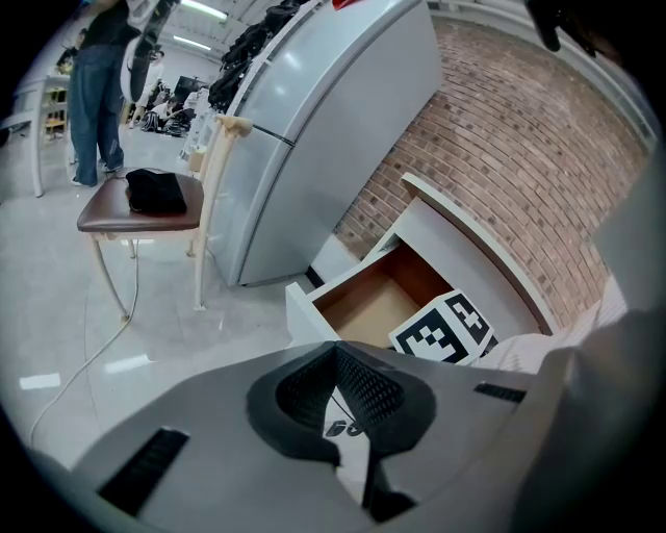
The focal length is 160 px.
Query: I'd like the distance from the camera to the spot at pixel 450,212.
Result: 7.4 inches
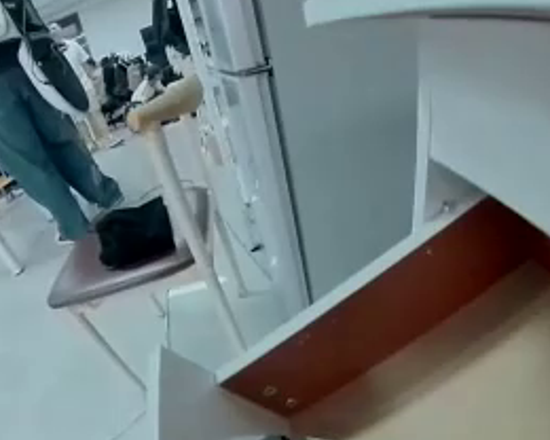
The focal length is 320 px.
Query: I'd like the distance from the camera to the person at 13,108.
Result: 50.4 inches
